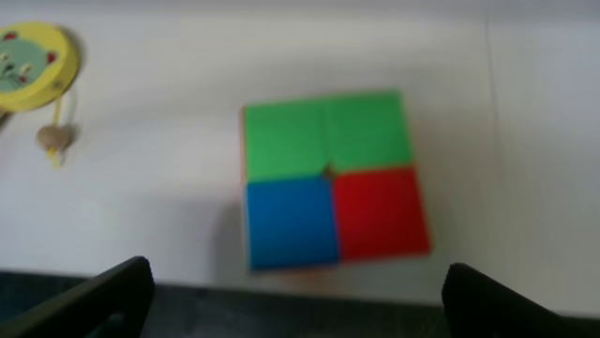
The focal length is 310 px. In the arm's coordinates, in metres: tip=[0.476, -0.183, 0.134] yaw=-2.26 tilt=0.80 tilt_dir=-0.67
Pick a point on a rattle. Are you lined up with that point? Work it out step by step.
Rattle: pixel (33, 56)
Spot straight below the gripper: (301, 266)
Error right in the image ~ -0.132 m
Error up in the image ~ 0.094 m
Image right, in the arm's axes = (cos(yaw), sin(yaw)) = (cos(-2.26), sin(-2.26)) = (-0.636, -0.772)
Image up, in the arm's axes = (-sin(yaw), cos(yaw)) = (0.772, -0.636)
Move = error right * image right + error up * image up = -0.132 * (-0.636, -0.772) + 0.094 * (0.772, -0.636) = (0.157, 0.042) m
Goal = tip + move = (0.476, -0.183) + (0.157, 0.042) = (0.633, -0.141) m
Distance to move = sqrt(0.157**2 + 0.042**2) = 0.163 m
Lined up (within 0.02 m)? 0.163 >= 0.02, so no
